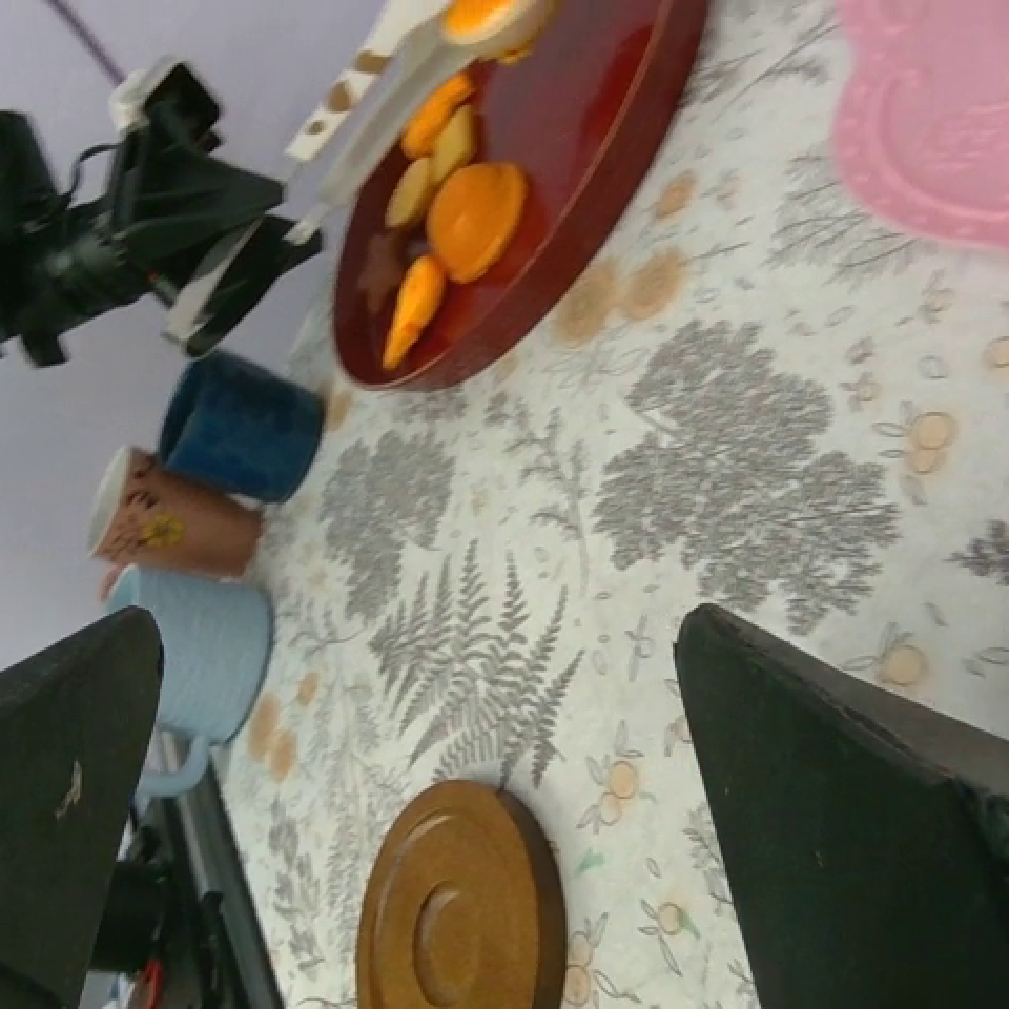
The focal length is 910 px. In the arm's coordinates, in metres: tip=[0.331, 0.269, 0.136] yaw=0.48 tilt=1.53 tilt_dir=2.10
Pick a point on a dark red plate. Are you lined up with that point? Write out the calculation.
Dark red plate: pixel (579, 106)
Spot straight below the gripper: (885, 779)
Error right in the image ~ -0.045 m
Error up in the image ~ 0.346 m
Image right, in the arm's axes = (cos(yaw), sin(yaw)) = (cos(0.48), sin(0.48)) = (0.887, 0.462)
Image up, in the arm's axes = (-sin(yaw), cos(yaw)) = (-0.462, 0.887)
Move = error right * image right + error up * image up = -0.045 * (0.887, 0.462) + 0.346 * (-0.462, 0.887) = (-0.200, 0.286) m
Target = tip + move = (0.331, 0.269) + (-0.200, 0.286) = (0.131, 0.555) m
Length of the move = sqrt((-0.200)**2 + 0.286**2) = 0.349 m
Lined up (within 0.02 m)? 0.349 >= 0.02, so no
